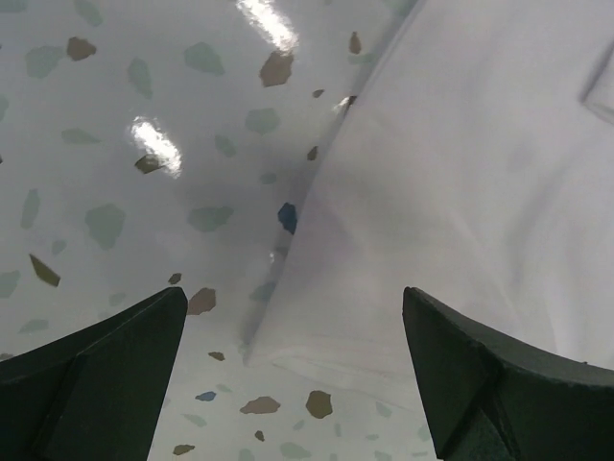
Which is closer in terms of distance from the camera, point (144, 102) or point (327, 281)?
point (144, 102)

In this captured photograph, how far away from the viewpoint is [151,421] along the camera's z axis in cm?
11.6

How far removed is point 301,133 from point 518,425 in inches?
5.38

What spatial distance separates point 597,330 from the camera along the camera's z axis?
22.6 cm

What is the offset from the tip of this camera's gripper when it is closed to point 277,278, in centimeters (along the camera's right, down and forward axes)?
(-1.0, -0.2, 4.3)

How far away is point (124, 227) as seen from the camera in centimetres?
17.4

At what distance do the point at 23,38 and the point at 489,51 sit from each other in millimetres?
195

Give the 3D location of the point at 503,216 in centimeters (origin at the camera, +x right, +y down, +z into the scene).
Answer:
(9.9, -0.9, 19.4)

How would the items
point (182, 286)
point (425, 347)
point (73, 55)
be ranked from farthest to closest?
point (182, 286)
point (73, 55)
point (425, 347)

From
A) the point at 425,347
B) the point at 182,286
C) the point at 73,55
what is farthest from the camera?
the point at 182,286

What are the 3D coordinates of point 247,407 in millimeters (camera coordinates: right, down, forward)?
(-38, 100, 215)

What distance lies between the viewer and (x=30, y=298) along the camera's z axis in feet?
0.59

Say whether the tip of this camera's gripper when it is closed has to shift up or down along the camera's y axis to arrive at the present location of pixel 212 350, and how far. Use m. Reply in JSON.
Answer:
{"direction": "down", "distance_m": 0.038}

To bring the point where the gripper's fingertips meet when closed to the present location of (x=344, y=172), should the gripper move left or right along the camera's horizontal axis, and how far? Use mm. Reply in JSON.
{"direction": "right", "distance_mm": 23}

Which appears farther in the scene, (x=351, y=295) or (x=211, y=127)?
(x=351, y=295)

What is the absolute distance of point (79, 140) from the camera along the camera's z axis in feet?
0.53

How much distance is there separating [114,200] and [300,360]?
0.414 ft

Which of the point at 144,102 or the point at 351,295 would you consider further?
the point at 351,295

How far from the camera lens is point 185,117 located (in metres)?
0.16

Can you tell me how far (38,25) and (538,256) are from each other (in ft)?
0.84

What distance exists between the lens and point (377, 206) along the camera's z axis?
0.18 meters

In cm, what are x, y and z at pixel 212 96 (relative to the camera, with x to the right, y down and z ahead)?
(-4.3, -5.9, 16.0)

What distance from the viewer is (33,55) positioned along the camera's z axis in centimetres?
14.8

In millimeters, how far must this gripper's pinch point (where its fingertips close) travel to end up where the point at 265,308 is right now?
52

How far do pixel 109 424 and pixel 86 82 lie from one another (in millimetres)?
133

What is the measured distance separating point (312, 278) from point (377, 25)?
120mm

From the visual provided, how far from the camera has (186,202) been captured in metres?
0.17
